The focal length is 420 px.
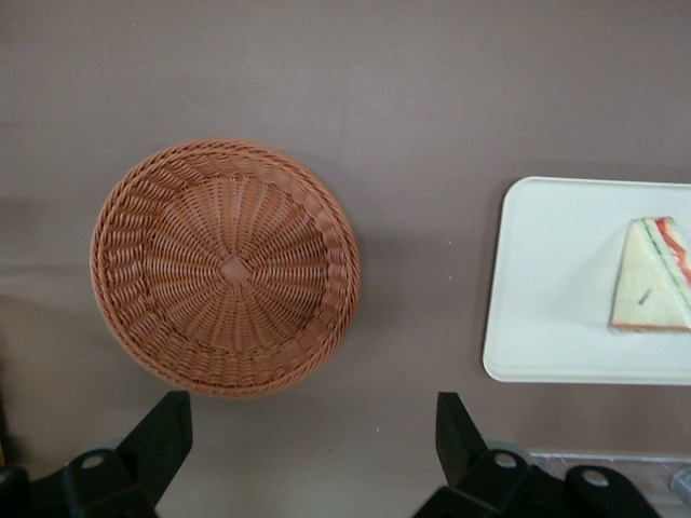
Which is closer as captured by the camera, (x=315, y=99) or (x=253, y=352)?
(x=315, y=99)

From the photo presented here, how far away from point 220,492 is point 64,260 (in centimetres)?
37.7

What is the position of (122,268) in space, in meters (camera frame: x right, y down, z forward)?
(-0.257, 0.004, 0.474)

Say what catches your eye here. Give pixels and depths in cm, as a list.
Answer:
- sandwich [652, 278]: 48.1 cm
- cream tray [551, 281]: 52.9 cm
- round brown wicker basket [222, 278]: 50.3 cm

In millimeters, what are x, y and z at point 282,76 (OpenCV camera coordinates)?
(-73, -209, 462)

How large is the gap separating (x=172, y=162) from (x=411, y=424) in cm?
44.6

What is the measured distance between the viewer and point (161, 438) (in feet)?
0.408

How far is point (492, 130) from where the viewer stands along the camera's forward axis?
0.484 meters

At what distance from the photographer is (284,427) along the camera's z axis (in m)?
0.568

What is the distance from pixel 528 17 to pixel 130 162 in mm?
474

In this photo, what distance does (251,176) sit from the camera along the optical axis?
479 millimetres

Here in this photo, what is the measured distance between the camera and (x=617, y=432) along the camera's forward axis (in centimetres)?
58.8

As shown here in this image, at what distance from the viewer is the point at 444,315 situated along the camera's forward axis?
0.537 meters

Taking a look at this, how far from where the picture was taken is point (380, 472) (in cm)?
59.0

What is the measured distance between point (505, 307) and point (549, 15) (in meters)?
0.338

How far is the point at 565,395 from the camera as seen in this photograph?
571 mm

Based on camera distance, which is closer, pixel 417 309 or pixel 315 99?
pixel 315 99

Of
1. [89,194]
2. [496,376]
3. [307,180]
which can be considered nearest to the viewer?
[307,180]
